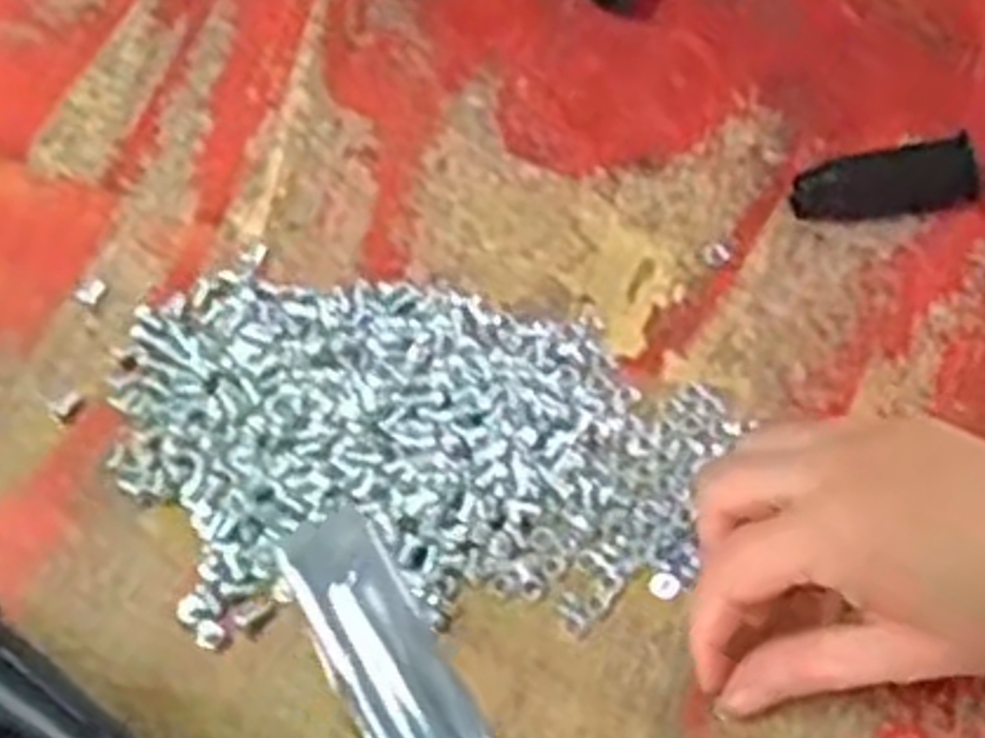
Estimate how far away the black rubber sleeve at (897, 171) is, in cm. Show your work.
Endpoints: (788, 205), (980, 166)
Actual span ≈ 6.9 cm
Apparent span = √((980 − 788)² + (205 − 166)²) = 196 px
Focal length ≈ 1410 px
Distance = focal length × actual span / apparent span = 1410 × 6.9 / 196 = 49.6 cm
